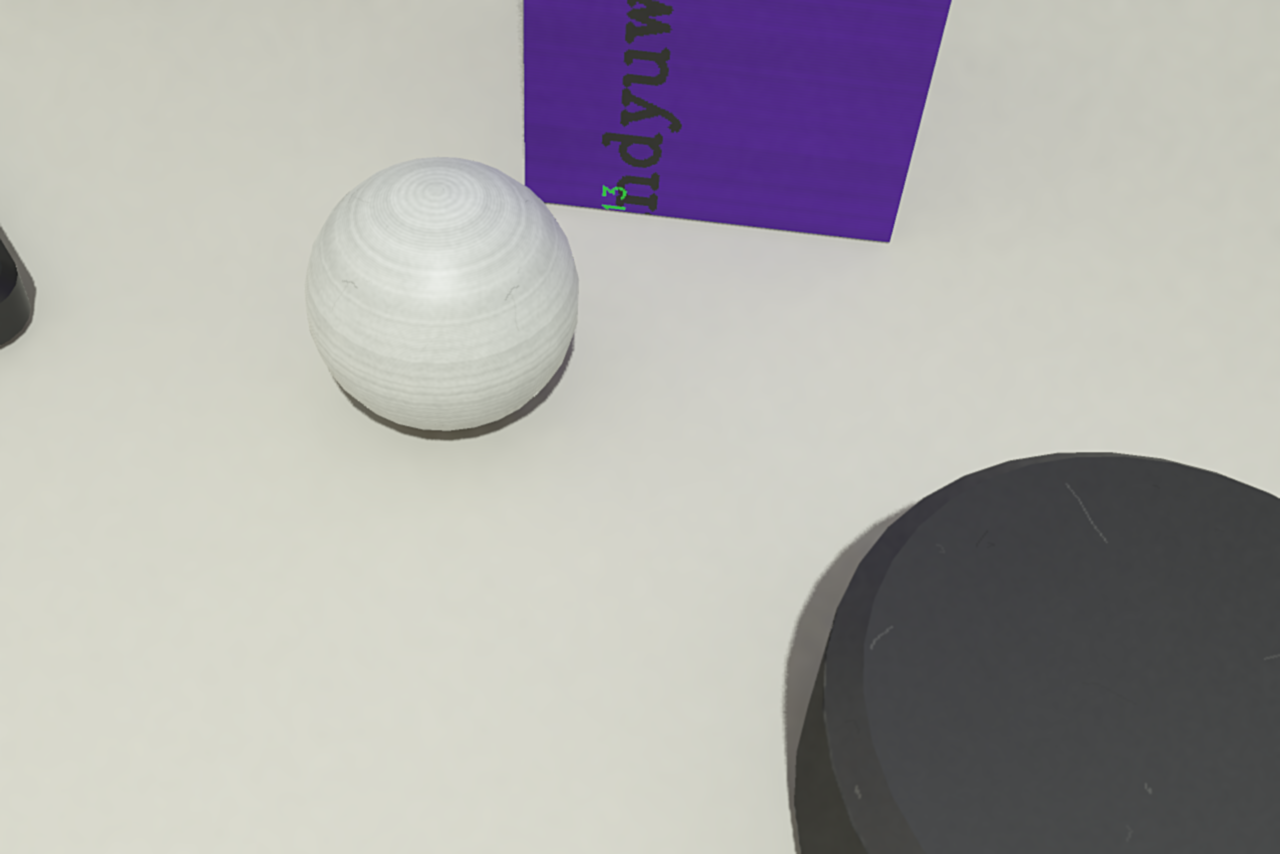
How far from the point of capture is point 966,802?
16.4 centimetres

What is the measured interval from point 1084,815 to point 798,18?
0.136m

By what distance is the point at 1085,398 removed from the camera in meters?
0.252

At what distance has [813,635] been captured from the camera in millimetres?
218

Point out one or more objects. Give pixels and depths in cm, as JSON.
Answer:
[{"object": "ball", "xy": [441, 293], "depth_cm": 20.8}]

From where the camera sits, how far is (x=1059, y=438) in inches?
9.68

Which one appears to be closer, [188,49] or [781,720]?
[781,720]

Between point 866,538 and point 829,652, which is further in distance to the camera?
point 866,538

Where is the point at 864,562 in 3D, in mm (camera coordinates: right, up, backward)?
(29, -18, -189)

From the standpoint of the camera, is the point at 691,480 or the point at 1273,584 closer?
the point at 1273,584

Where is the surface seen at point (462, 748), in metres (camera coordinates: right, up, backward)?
(-0.025, -0.045, -0.203)

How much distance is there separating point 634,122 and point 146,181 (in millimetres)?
94

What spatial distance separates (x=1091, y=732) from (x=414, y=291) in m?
0.108

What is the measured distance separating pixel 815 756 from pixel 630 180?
12.6 cm

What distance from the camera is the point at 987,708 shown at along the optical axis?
17.2 cm

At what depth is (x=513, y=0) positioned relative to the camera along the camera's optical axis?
318 mm

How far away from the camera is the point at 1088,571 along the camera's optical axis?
0.186m

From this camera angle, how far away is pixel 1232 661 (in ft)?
0.585
